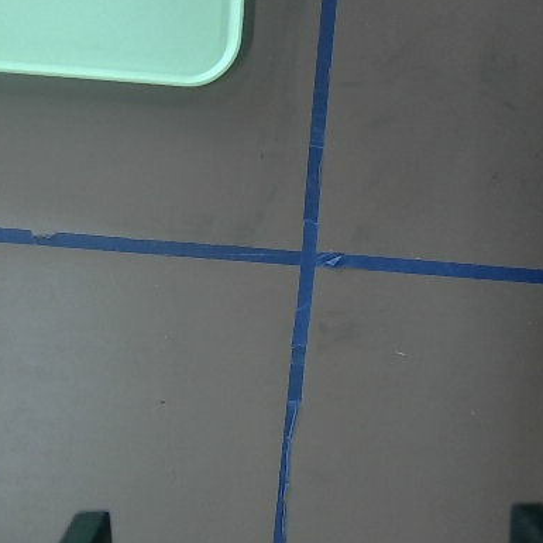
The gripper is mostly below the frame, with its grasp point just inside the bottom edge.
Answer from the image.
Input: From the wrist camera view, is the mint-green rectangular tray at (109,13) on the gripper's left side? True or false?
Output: True
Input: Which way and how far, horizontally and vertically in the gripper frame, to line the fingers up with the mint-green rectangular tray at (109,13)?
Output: Left: 11 centimeters / up: 21 centimeters
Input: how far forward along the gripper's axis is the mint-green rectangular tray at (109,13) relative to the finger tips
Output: 29 centimeters
